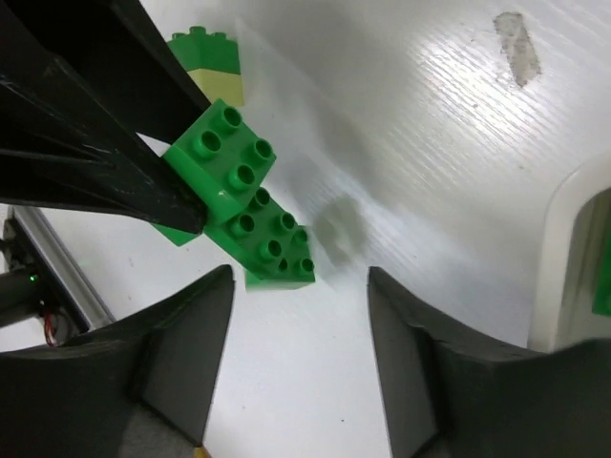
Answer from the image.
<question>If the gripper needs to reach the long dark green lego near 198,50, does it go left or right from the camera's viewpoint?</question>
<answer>Left.</answer>
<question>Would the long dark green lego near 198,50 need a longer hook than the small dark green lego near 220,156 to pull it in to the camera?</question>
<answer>Yes.</answer>
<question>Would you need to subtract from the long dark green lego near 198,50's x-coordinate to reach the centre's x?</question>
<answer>No.</answer>
